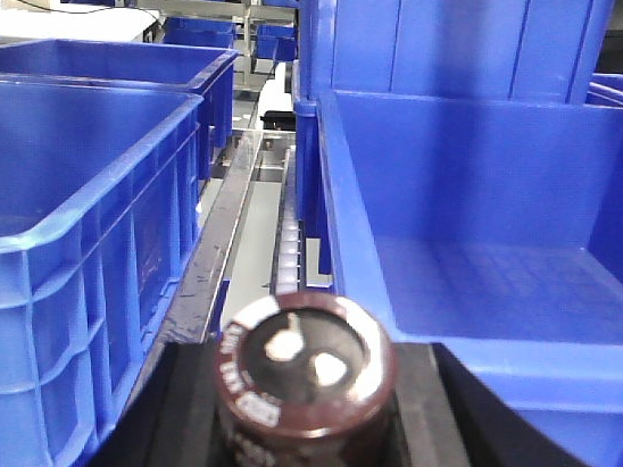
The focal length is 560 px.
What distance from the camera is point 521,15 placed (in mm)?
587

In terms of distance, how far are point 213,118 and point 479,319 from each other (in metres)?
0.51

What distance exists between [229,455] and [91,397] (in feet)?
0.85

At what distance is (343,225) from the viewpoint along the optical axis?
271 millimetres

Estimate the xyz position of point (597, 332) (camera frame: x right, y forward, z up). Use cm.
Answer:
(25.5, 51.7, -8.9)

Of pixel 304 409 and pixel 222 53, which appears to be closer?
pixel 304 409

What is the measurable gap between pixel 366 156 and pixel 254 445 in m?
0.56

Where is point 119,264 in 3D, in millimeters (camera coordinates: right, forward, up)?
(-122, 359, -19)

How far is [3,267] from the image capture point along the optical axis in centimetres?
23.5

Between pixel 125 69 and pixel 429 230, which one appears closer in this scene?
pixel 429 230

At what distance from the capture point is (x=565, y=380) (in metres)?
0.18

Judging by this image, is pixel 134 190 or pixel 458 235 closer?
pixel 134 190

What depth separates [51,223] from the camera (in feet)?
0.84

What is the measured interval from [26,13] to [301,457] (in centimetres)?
231.3

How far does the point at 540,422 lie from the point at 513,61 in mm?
495

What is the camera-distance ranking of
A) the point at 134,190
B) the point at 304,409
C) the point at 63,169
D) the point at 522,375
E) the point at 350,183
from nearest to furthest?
the point at 304,409 < the point at 522,375 < the point at 350,183 < the point at 134,190 < the point at 63,169

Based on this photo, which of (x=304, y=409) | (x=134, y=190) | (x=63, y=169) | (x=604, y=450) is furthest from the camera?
(x=63, y=169)

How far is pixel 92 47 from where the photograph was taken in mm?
1004

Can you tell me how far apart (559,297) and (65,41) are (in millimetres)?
892

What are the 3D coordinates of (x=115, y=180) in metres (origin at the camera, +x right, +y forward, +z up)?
(-0.110, 0.317, 0.030)

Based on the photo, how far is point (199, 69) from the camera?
1002 millimetres

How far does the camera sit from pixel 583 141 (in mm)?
611

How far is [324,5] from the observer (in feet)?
1.94
